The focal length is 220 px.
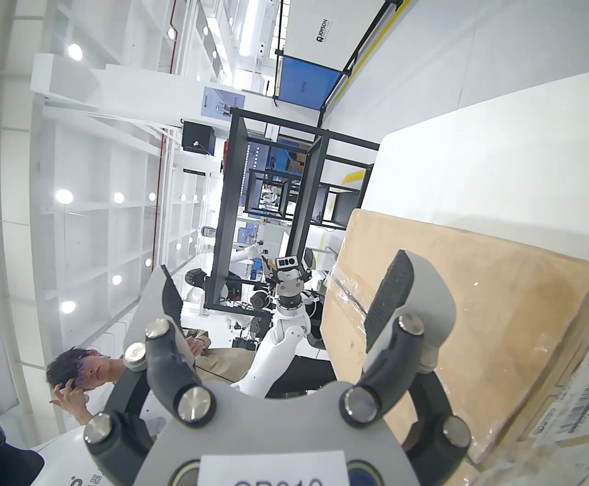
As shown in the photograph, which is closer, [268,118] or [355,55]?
[268,118]

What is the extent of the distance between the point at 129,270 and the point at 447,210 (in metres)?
5.866

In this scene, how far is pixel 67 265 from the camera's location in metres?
3.399

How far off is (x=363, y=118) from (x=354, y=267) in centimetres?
251.8

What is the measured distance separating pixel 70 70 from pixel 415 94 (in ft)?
13.356

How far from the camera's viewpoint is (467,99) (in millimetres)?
1102

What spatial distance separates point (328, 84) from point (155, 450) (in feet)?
13.863

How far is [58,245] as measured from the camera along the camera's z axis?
3203 millimetres

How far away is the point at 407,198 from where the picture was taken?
0.513 meters

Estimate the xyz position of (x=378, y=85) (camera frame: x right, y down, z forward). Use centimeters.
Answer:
(84.6, -144.7, 218.4)

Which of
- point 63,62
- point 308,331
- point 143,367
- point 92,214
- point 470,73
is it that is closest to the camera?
point 143,367

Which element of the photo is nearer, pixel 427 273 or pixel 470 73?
pixel 427 273

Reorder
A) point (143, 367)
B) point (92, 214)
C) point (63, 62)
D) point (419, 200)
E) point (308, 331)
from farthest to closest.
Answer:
point (92, 214) > point (63, 62) > point (308, 331) > point (419, 200) > point (143, 367)

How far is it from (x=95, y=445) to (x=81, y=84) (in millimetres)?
4388

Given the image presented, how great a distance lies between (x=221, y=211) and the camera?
838 millimetres

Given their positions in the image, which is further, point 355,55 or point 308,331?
point 355,55

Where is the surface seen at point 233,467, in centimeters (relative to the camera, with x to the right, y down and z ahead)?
(-1.4, 5.5, 4.7)

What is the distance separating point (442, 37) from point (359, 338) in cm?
195.9

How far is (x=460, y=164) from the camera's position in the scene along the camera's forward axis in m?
0.376

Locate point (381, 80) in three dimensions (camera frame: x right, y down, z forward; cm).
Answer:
(85.6, -148.0, 214.7)

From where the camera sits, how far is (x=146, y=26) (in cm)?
375.5

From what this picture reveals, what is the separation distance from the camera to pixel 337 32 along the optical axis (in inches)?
101.89

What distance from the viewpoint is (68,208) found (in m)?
3.252
